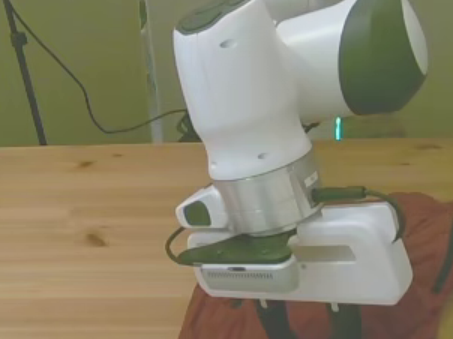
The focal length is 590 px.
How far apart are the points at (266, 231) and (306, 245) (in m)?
0.04
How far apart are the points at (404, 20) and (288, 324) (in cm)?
29.0
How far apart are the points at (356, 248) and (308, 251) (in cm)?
4.5
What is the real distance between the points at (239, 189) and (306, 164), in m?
0.06
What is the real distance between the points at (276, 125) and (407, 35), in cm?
12.4
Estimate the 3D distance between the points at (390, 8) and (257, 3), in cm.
10.7
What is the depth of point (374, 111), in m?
0.49
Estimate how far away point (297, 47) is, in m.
0.49
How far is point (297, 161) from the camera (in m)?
0.46
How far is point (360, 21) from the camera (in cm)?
46.1
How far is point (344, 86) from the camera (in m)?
0.48
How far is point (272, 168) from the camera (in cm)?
44.9
